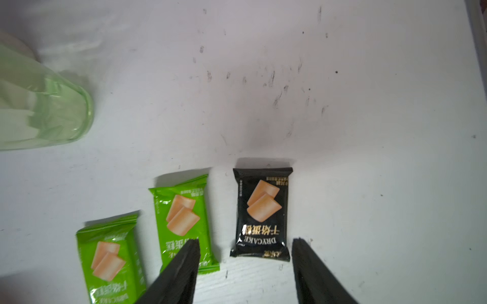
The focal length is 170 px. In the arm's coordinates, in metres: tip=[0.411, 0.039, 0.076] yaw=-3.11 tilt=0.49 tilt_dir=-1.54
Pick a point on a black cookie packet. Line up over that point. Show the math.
Black cookie packet: at (262, 184)
Spot straight below the gripper: (244, 215)
Gap right in the image ≈ 0.016 m
Gap up in the image ≈ 0.025 m
Image right, in the arm's axes = (cos(yaw), sin(yaw)) = (cos(-3.11), sin(-3.11)) = (-1.000, -0.032)
Image up, in the arm's axes = (-sin(yaw), cos(yaw)) = (0.032, -1.000)
Move = gap right × image right + gap up × image up = 0.016 × (-1.000, -0.032) + 0.025 × (0.032, -1.000) = (-0.015, -0.026) m
Target = tip + move = (0.411, 0.039) + (-0.015, -0.026) = (0.396, 0.013) m
Length of the move = √((-0.015)² + (-0.026)²) = 0.030 m
Lined up already (within 0.02 m)? 0.030 ≥ 0.02, so no
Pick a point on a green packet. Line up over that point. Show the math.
Green packet: at (107, 247)
Spot straight below the gripper: (244, 215)
Gap right in the image ≈ -0.117 m
Gap up in the image ≈ -0.027 m
Image right, in the arm's axes = (cos(yaw), sin(yaw)) = (cos(-3.11), sin(-3.11)) = (-1.000, -0.032)
Image up, in the arm's axes = (-sin(yaw), cos(yaw)) = (0.032, -1.000)
Move = gap right × image right + gap up × image up = -0.117 × (-1.000, -0.032) + (-0.027) × (0.032, -1.000) = (0.116, 0.031) m
Target = tip + move = (0.411, 0.039) + (0.116, 0.031) = (0.527, 0.070) m
Length of the move = √(0.116² + 0.031²) = 0.120 m
Lined up already (within 0.02 m)? 0.120 ≥ 0.02, so no
